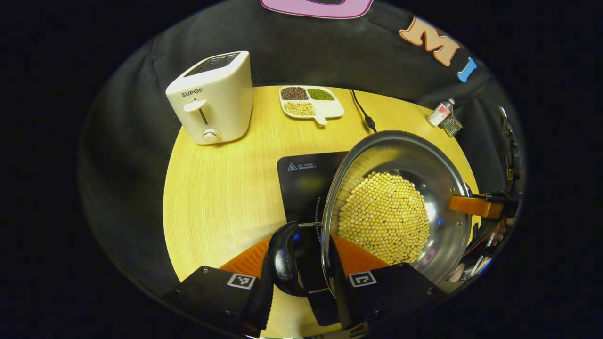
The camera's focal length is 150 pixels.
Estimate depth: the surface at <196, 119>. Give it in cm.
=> 18.6 centimeters.
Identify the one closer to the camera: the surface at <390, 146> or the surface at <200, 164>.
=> The surface at <390, 146>.
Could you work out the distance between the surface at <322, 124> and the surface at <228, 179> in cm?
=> 22.4 centimeters.
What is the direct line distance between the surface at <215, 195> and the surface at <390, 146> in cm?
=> 27.2 centimeters.
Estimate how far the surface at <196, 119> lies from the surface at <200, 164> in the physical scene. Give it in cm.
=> 9.8 centimeters.
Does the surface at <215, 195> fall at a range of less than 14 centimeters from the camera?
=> No.
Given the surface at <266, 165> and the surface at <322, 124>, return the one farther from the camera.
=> The surface at <322, 124>.
